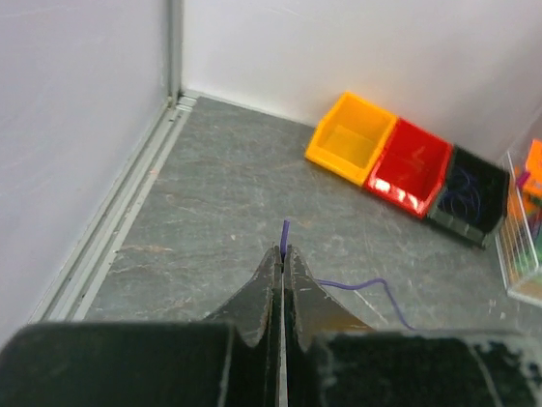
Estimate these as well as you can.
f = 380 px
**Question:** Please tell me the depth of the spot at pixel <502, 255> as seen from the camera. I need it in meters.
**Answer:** The range from the camera to the spot at pixel <502, 255> is 0.663 m.

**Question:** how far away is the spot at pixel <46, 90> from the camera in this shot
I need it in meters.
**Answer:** The spot at pixel <46, 90> has a depth from the camera of 0.416 m.

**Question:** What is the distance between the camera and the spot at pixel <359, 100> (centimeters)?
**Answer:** Looking through the camera, the spot at pixel <359, 100> is about 76.5 cm away.

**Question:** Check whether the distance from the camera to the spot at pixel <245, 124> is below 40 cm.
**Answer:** Nope.

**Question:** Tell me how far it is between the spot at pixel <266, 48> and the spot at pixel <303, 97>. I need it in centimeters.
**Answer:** The spot at pixel <266, 48> and the spot at pixel <303, 97> are 12.5 cm apart.

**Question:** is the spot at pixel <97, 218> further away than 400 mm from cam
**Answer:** Yep.

